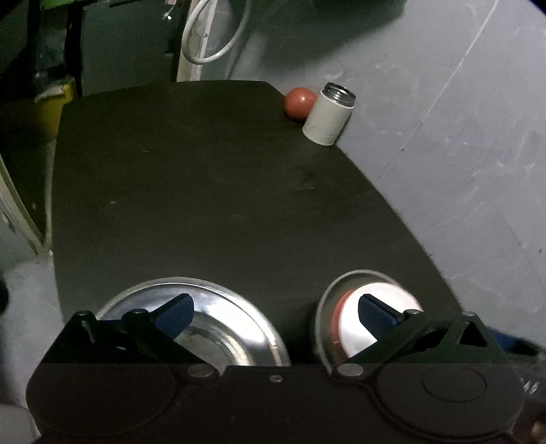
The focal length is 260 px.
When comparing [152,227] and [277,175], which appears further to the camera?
[277,175]

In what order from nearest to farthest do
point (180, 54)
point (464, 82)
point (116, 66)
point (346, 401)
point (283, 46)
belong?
point (346, 401) → point (464, 82) → point (283, 46) → point (180, 54) → point (116, 66)

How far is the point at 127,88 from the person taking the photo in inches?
14.69

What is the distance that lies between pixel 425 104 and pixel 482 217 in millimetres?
188

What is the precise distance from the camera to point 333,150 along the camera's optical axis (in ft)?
1.459

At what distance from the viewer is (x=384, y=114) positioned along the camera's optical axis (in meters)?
0.362

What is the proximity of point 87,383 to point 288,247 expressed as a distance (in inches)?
10.06

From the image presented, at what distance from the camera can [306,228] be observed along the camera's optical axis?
0.312 m

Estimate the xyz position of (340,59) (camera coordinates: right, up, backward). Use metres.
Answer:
(0.122, 0.328, -0.382)

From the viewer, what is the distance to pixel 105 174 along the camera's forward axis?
10.21 inches

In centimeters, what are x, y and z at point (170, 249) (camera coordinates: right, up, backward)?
(-10.6, -1.6, -24.0)

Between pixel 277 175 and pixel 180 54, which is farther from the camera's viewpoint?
pixel 180 54

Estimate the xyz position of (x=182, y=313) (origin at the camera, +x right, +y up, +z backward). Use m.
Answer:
(-0.050, -0.042, -0.125)

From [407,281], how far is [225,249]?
25.2cm

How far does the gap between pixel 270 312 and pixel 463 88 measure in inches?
15.30

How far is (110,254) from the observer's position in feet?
0.699

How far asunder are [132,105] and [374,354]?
47.3 cm

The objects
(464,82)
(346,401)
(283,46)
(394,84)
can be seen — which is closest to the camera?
(346,401)

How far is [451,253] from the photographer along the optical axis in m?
0.333

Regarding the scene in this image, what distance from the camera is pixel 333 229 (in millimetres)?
328

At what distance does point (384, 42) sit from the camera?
0.987ft

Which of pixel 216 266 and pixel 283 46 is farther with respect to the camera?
pixel 283 46

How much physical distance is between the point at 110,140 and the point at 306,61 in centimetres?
41.4
